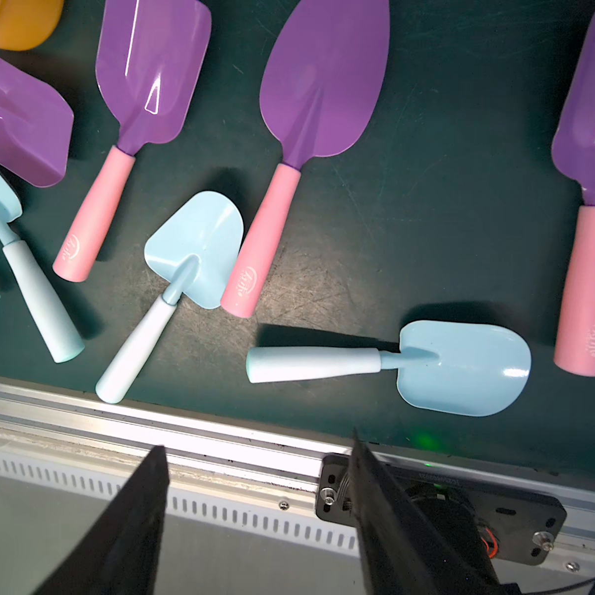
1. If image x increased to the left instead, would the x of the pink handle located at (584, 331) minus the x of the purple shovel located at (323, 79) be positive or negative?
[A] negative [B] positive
[A]
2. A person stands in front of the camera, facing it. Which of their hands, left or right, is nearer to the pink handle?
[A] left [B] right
[A]
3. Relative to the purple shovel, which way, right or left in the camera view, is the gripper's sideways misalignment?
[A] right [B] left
[B]
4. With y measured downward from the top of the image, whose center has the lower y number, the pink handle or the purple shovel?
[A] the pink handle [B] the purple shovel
[B]
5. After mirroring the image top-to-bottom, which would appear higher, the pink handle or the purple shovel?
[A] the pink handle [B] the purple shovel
[A]
